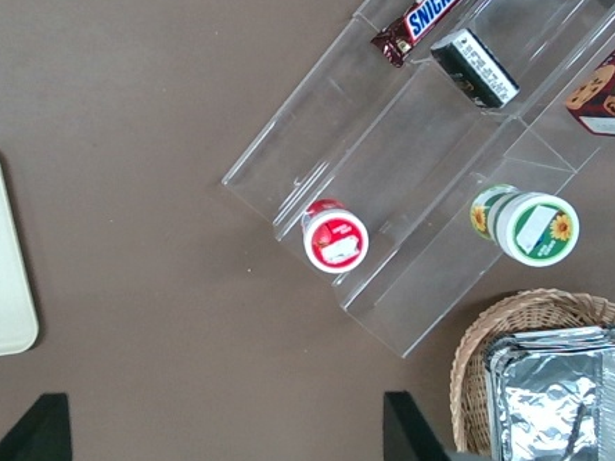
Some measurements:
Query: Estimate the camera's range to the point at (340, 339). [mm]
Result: 661
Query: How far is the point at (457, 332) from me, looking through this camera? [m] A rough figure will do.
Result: 0.68
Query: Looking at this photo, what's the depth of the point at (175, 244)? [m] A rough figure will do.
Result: 0.62
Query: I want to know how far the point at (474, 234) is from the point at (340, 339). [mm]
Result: 196
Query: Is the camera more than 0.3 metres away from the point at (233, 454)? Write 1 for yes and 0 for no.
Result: 1
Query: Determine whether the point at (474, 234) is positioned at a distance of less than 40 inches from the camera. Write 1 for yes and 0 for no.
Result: 1
